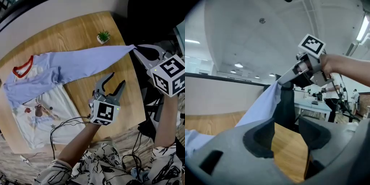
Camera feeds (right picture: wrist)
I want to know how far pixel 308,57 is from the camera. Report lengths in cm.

Pixel 308,57 sits about 10.9 cm away.

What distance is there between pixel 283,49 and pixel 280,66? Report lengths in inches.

roughly 90.7 in

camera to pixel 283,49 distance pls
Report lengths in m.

I'd estimate 2.923 m.

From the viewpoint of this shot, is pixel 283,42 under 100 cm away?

No

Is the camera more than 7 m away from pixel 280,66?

No

